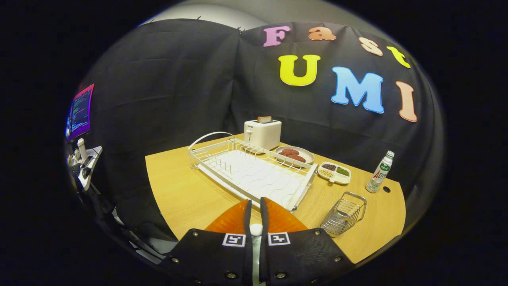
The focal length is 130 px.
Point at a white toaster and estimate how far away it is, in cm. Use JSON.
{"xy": [262, 133], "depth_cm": 58.4}
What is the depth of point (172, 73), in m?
0.607
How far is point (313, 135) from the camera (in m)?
0.782
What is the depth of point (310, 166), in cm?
42.1
